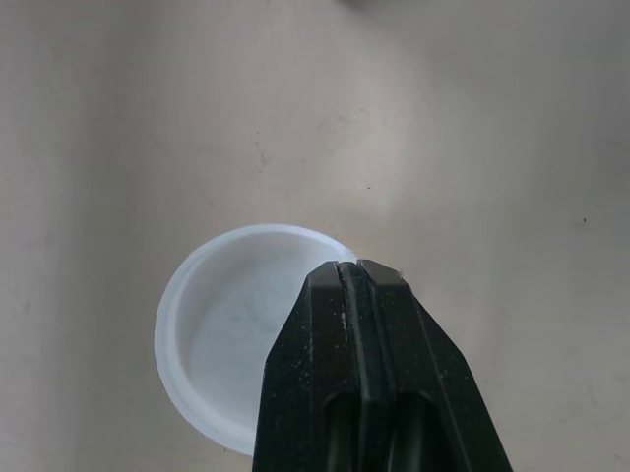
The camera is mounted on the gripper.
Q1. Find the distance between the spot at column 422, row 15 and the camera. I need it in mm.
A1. Approx. 110 millimetres

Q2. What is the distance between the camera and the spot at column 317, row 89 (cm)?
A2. Approx. 11.0 centimetres

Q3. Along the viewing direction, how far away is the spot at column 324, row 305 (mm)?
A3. Approx. 71 millimetres

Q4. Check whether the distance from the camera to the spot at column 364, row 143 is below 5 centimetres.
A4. Nope

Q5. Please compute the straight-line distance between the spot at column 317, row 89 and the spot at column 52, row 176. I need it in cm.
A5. Approx. 8.0 centimetres

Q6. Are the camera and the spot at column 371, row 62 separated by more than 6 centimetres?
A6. Yep

